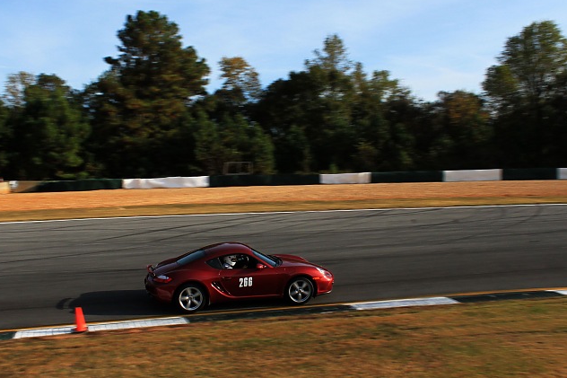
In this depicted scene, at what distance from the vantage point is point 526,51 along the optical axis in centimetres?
5635

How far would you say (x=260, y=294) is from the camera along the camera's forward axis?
9.76 m

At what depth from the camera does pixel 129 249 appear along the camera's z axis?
1480 centimetres

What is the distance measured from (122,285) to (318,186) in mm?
25425

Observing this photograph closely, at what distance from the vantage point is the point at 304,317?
8.94 m

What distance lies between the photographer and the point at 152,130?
50.6 meters

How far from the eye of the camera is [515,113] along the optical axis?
5277 cm

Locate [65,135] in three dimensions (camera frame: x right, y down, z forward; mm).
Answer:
(-18182, -4500, 46578)

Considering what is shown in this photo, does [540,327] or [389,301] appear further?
[389,301]

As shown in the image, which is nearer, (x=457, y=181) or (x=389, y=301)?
(x=389, y=301)

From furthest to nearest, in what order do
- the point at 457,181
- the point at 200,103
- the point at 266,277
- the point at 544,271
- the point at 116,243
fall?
the point at 200,103, the point at 457,181, the point at 116,243, the point at 544,271, the point at 266,277

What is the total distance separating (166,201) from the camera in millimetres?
28799

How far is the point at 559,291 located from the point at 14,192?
34.1 meters

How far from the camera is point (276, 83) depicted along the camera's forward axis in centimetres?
5884

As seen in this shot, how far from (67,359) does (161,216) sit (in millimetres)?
15034

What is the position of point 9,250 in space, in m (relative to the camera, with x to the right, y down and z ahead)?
(-7.20, 1.63, 14.54)

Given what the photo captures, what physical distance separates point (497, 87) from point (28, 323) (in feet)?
188

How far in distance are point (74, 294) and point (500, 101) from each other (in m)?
55.0

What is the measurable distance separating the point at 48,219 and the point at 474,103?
46.6m

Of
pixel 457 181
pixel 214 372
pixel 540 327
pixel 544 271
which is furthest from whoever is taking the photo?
pixel 457 181

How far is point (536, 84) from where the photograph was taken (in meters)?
55.7

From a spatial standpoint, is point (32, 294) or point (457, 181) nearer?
point (32, 294)

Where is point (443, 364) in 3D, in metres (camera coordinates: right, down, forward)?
(1.76, 1.93, 6.24)
